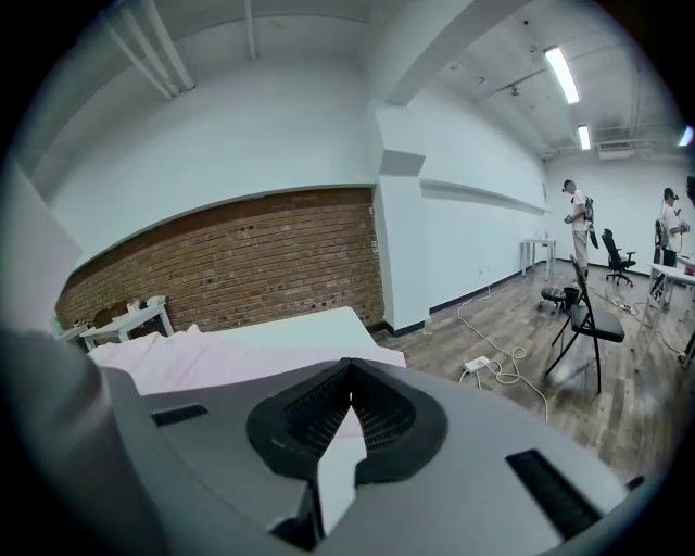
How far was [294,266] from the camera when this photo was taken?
1.326 meters

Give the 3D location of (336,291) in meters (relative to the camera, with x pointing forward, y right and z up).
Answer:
(1.468, -0.135, -0.102)

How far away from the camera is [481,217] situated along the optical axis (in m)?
1.874

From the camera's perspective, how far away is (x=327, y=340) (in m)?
0.315

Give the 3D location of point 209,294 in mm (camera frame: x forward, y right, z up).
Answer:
(1139, -1209, -124)

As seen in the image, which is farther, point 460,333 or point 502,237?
point 502,237

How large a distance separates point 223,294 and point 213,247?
0.406 metres

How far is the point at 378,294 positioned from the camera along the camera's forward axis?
1597mm

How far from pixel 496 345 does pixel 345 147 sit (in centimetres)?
211.1

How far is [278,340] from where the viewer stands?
0.329 meters

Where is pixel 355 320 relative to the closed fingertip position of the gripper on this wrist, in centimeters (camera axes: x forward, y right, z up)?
(27.5, 1.8, -4.3)

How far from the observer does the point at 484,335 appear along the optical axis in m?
1.253

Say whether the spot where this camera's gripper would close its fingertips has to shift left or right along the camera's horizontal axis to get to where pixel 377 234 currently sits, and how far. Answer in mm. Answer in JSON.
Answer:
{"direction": "right", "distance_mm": 248}

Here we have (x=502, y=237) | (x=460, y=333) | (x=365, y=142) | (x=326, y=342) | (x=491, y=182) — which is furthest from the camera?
(x=502, y=237)

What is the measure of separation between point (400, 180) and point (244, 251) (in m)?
1.426

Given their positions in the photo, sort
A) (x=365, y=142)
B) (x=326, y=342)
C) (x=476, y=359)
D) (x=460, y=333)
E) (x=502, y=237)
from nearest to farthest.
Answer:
(x=326, y=342) → (x=476, y=359) → (x=365, y=142) → (x=460, y=333) → (x=502, y=237)

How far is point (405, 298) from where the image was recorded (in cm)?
145.7

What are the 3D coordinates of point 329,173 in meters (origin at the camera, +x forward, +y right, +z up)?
(1.149, -0.169, 0.841)

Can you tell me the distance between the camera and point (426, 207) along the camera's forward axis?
1597 millimetres

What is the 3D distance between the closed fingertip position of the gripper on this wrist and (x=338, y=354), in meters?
0.181

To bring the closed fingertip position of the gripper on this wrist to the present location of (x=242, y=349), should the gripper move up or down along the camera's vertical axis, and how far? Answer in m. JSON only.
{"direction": "down", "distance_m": 0.096}

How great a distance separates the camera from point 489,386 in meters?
0.771

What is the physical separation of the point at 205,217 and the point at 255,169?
0.570m

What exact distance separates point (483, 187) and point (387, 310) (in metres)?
2.106

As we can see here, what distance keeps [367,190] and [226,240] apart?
128.9cm

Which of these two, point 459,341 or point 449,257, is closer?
point 459,341
